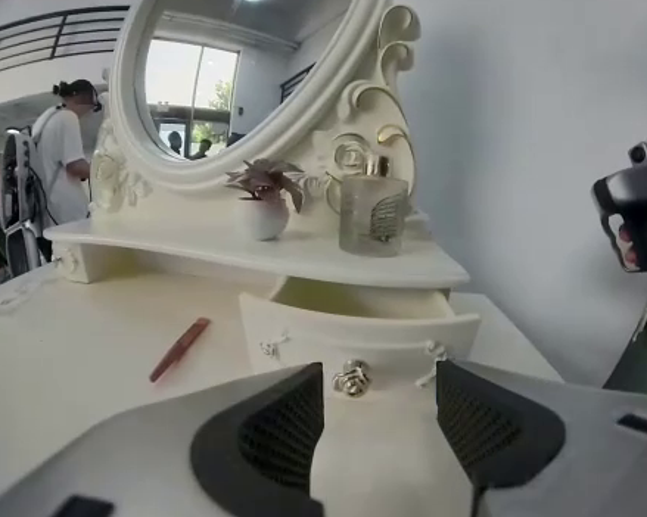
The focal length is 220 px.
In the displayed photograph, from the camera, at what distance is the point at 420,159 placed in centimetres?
52.8

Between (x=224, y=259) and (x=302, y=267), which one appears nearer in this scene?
(x=302, y=267)

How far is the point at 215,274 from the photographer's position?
0.364 meters

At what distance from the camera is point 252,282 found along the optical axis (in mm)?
350

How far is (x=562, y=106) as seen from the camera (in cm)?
21.5

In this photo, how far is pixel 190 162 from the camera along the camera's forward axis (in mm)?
318

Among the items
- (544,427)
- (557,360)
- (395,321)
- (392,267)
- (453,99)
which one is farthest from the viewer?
(453,99)

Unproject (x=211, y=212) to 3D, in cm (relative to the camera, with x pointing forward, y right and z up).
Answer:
(33.5, -17.3, 6.9)

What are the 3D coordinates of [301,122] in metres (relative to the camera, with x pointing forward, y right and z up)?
(0.260, -0.034, 0.170)

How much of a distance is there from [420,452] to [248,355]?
16.6cm

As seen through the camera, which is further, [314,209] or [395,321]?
[314,209]

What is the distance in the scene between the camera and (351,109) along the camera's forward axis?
9.82 inches

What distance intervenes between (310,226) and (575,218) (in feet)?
1.547

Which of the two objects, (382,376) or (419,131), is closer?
(382,376)

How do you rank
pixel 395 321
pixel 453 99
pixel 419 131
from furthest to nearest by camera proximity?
pixel 419 131 > pixel 453 99 > pixel 395 321

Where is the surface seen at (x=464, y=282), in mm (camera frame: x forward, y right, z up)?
(164, 119, -21)

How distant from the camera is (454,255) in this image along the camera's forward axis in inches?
18.89

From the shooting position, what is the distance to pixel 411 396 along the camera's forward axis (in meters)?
0.141

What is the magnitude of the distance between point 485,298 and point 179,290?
0.490 metres

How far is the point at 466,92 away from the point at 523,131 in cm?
17.9

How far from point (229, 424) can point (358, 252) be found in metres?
0.174

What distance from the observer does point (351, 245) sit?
0.683 ft

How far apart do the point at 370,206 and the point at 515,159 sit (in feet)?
1.307
